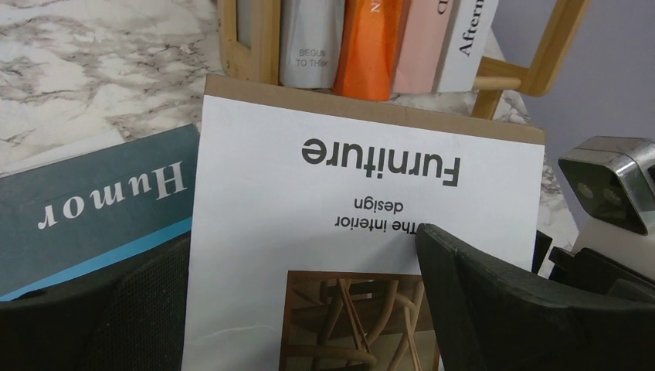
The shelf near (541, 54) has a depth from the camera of 15.4 in.
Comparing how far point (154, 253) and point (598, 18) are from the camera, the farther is point (598, 18).
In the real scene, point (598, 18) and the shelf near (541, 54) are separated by 8.0 in, point to point.
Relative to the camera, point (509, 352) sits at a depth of 2.9 in.
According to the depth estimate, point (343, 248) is 5.5 in from the camera.
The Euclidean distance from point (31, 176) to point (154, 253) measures 4.7 in.
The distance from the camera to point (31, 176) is 6.7 in.
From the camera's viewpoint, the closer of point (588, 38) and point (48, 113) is point (48, 113).
